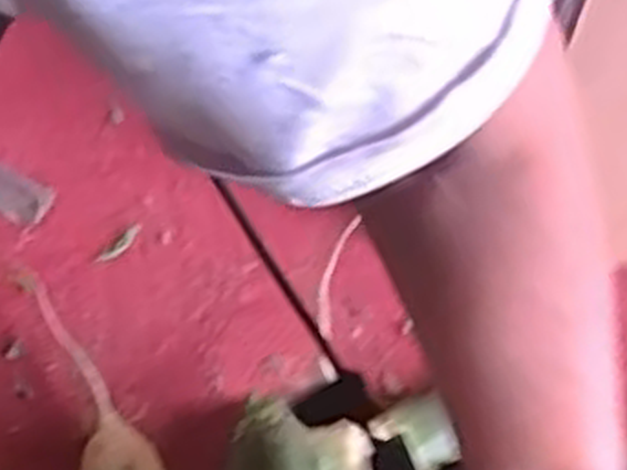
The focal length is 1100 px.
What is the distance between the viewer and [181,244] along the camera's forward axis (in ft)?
2.523

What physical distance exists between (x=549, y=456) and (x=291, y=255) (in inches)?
15.11

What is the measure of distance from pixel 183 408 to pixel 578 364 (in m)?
0.361

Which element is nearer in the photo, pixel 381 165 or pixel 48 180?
pixel 381 165

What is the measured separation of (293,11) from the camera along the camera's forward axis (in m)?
0.254

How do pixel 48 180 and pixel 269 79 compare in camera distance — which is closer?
pixel 269 79

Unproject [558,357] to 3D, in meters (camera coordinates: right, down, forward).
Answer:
(0.082, 0.042, 0.376)

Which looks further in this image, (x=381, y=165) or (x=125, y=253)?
(x=125, y=253)

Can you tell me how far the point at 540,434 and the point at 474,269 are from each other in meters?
0.064

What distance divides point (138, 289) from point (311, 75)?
0.493m

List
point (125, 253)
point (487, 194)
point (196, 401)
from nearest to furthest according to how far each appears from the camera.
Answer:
point (487, 194)
point (196, 401)
point (125, 253)

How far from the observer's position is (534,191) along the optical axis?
0.353 meters

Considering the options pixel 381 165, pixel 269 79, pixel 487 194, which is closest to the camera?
pixel 269 79

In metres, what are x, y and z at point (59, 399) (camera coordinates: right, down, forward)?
(-0.163, 0.105, 0.687)

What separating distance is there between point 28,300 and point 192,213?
13.7cm

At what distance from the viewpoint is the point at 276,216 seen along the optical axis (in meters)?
0.763

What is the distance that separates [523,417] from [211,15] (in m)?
0.198

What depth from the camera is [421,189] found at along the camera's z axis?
0.363m

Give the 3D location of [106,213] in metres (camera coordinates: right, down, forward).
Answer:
(-0.149, -0.016, 0.787)

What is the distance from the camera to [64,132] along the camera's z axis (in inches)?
32.58

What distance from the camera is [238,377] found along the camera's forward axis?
700mm

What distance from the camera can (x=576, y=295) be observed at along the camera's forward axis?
1.212 ft

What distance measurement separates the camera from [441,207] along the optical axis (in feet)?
1.186
